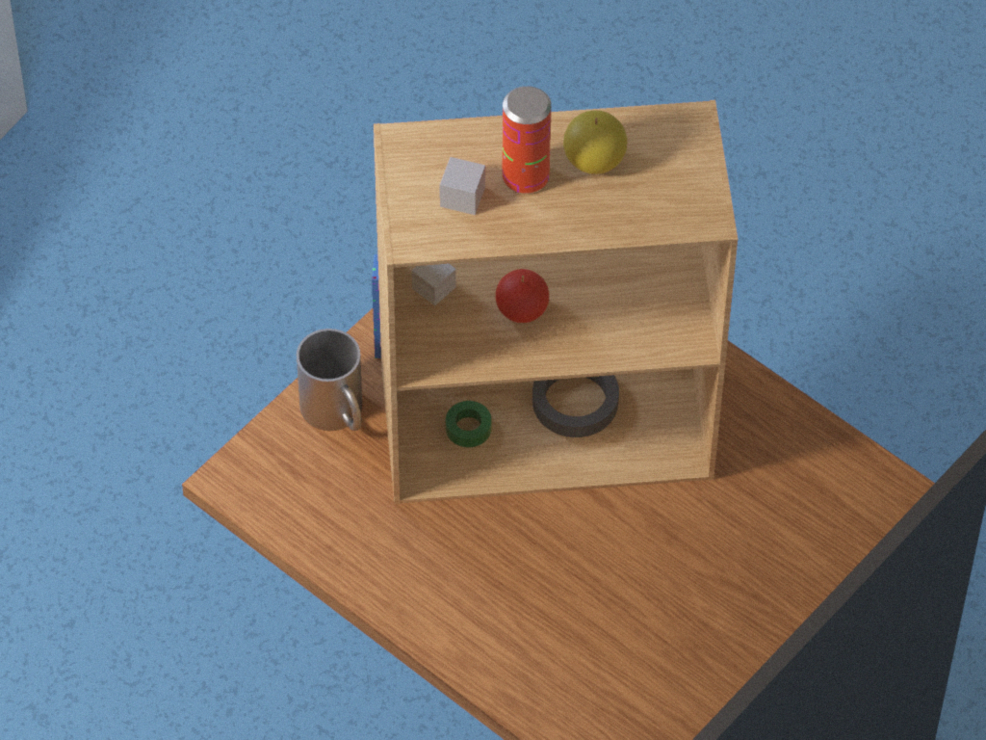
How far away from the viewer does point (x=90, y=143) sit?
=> 19.1 ft.
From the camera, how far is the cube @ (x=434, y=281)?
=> 14.2 ft.
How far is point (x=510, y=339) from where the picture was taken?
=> 14.2 ft.
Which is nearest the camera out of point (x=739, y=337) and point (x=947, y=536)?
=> Point (x=947, y=536).
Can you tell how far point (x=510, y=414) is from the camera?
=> 15.0 ft.
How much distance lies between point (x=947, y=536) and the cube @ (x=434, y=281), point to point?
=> 2.3 ft.
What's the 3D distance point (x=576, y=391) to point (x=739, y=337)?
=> 3.5 ft.
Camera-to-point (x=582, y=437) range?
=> 14.9 ft.
